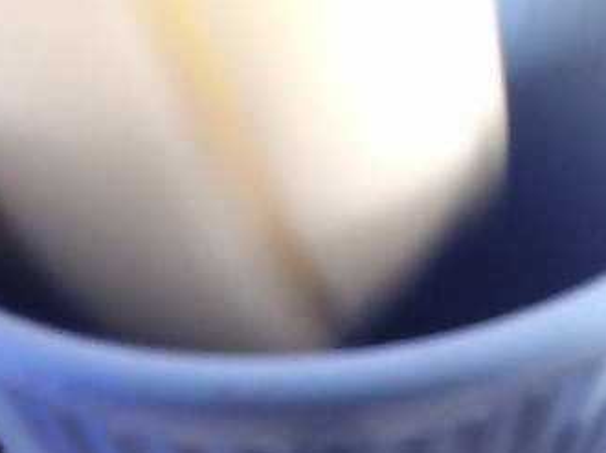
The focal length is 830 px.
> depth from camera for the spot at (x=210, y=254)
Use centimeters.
8.7 centimeters
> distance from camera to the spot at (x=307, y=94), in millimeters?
81 millimeters
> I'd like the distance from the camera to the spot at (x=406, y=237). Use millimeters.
96 millimeters
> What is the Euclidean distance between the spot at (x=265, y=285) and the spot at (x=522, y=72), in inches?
1.8 inches
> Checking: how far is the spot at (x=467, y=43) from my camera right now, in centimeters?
9.1 centimeters
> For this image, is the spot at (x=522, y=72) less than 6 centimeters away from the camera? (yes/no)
no
